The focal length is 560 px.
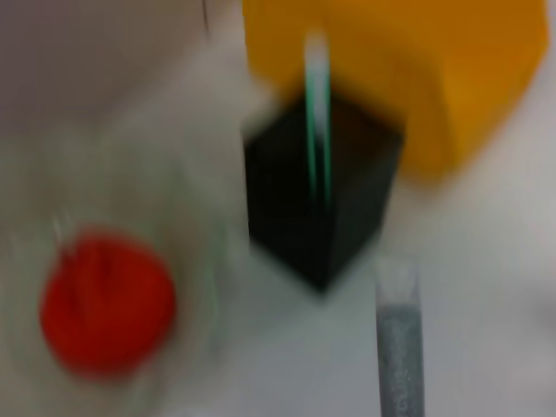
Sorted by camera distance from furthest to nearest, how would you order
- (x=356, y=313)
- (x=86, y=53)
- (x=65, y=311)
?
1. (x=86, y=53)
2. (x=356, y=313)
3. (x=65, y=311)

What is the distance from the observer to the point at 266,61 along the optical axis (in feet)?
1.482

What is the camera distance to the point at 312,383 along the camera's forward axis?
1.115 feet

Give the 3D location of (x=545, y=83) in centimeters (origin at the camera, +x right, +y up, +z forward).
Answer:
(21.9, 10.3, 47.1)

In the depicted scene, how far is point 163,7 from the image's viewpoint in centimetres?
47.5

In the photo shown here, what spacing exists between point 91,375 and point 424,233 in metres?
0.236

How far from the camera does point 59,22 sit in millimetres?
402

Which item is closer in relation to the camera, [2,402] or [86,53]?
[2,402]

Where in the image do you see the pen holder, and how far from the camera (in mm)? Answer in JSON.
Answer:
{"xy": [323, 203], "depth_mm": 311}

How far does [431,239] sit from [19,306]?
278 mm

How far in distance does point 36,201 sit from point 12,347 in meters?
0.104

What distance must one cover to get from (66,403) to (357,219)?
0.204m

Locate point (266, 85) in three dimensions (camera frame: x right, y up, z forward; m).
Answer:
(-0.010, 0.102, 0.466)

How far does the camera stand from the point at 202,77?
472mm

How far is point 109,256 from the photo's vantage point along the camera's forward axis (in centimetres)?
32.9

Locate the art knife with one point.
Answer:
[400, 356]

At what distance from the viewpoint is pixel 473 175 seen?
422 mm

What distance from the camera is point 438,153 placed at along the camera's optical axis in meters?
0.385

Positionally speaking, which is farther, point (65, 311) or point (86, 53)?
point (86, 53)
